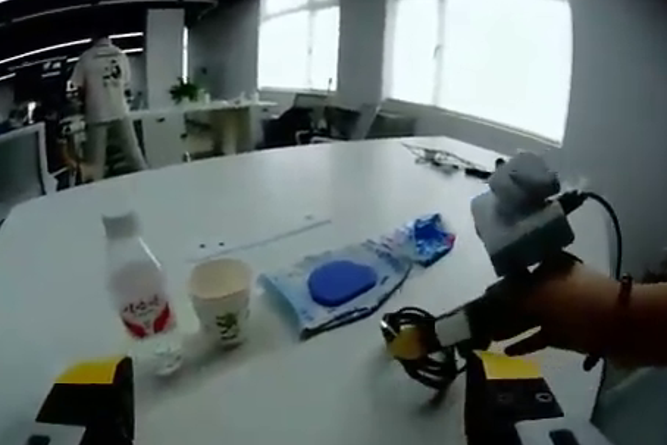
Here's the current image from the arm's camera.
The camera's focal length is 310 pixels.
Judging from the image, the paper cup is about 9 centimeters long.
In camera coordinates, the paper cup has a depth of 32 centimeters.
